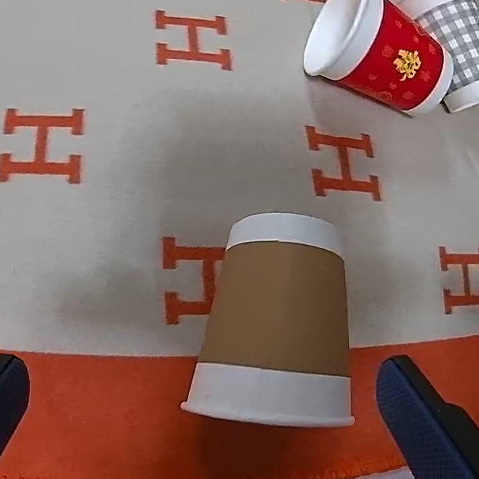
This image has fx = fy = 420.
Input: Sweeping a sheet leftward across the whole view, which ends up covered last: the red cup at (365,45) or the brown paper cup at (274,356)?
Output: The brown paper cup
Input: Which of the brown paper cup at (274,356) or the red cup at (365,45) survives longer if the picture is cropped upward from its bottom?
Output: The red cup
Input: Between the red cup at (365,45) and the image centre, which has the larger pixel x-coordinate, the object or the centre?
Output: The object
